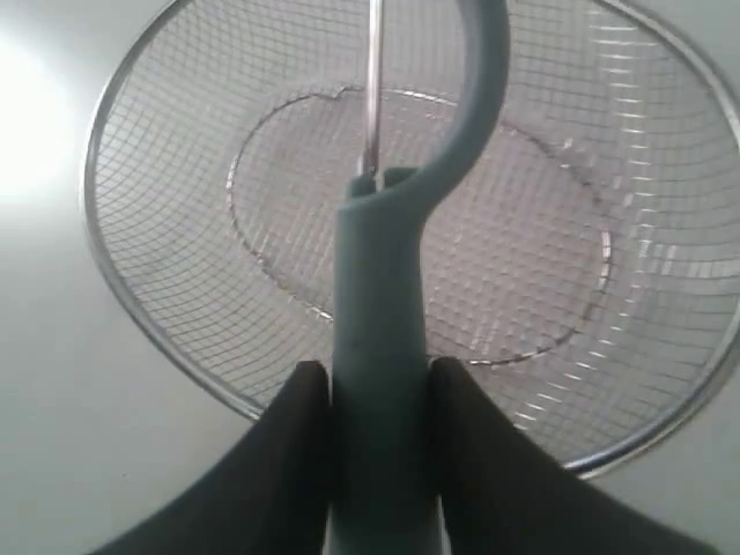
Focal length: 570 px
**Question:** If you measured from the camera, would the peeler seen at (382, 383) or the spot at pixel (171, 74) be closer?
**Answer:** The peeler seen at (382, 383) is closer to the camera.

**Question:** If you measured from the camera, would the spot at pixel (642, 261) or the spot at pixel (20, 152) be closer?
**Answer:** The spot at pixel (642, 261) is closer to the camera.

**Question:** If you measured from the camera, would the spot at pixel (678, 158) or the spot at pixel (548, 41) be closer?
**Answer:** The spot at pixel (678, 158) is closer to the camera.

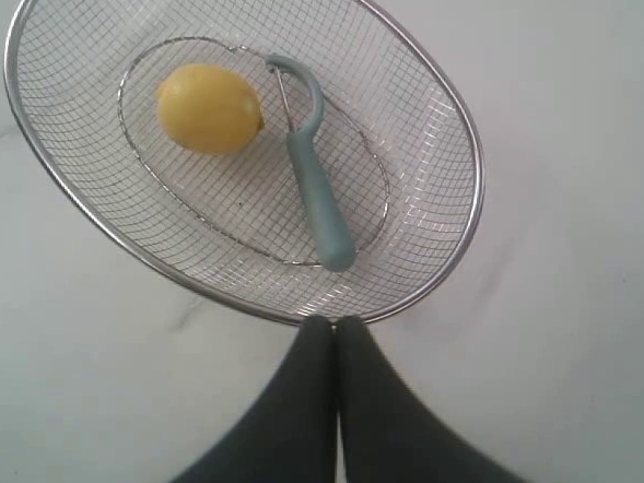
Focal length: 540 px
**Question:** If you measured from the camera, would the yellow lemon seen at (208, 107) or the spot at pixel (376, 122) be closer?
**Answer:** The yellow lemon seen at (208, 107) is closer to the camera.

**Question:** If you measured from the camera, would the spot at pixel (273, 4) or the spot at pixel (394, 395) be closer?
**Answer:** The spot at pixel (394, 395) is closer to the camera.

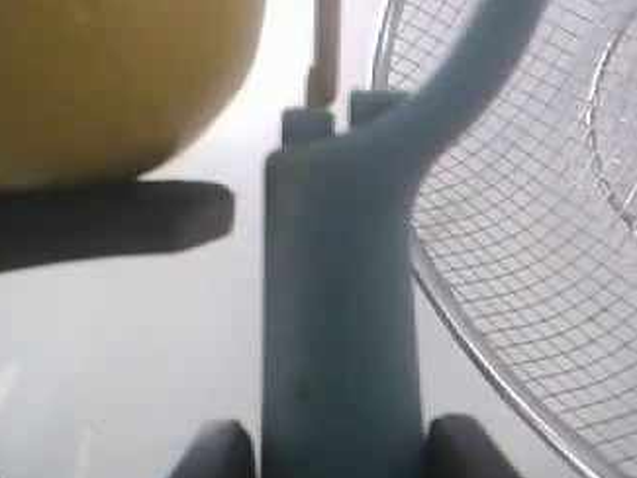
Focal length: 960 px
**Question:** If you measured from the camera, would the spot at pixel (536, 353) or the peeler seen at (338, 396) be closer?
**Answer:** The peeler seen at (338, 396) is closer to the camera.

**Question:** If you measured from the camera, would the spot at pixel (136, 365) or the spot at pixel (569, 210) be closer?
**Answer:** The spot at pixel (569, 210) is closer to the camera.

